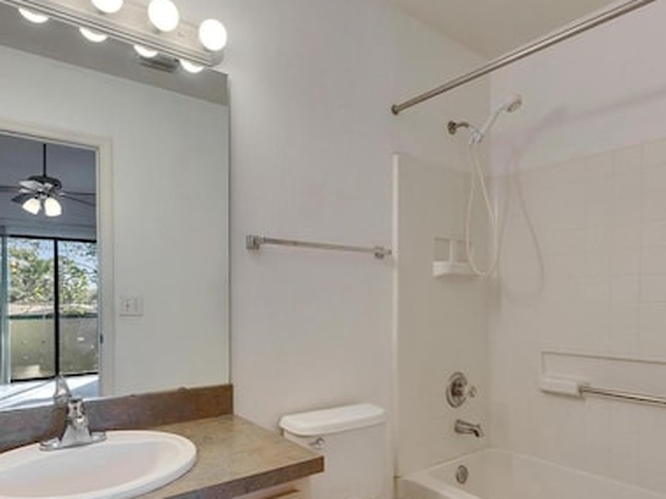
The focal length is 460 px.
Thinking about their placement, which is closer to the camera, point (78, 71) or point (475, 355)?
point (78, 71)

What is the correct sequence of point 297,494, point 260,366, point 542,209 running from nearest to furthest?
point 297,494, point 260,366, point 542,209

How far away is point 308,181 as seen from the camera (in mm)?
1848

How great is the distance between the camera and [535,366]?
2.25 meters

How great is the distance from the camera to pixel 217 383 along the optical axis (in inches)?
59.5

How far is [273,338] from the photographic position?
169 cm

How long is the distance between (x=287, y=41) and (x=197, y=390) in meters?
1.32

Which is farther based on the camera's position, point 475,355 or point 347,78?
point 475,355

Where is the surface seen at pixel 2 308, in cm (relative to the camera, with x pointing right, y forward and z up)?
(-88, 125, -16)

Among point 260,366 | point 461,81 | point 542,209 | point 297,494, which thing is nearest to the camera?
point 297,494

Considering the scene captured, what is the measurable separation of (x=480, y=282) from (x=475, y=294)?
8 cm

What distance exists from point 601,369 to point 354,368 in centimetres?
114

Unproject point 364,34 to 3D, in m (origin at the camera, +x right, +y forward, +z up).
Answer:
(0.14, 2.07, 0.90)

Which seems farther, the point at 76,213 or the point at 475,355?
the point at 475,355

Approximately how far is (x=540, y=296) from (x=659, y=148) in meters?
0.80

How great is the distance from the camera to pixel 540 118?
238cm

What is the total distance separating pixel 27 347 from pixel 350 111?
144cm

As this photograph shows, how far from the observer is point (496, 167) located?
2.54 meters

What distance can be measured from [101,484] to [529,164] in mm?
2278

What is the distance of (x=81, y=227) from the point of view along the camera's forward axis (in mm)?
1366

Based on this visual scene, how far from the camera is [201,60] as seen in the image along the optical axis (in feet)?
5.20

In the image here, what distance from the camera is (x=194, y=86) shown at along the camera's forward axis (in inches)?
63.0

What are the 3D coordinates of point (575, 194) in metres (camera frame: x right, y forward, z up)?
(1.15, 2.20, 0.25)
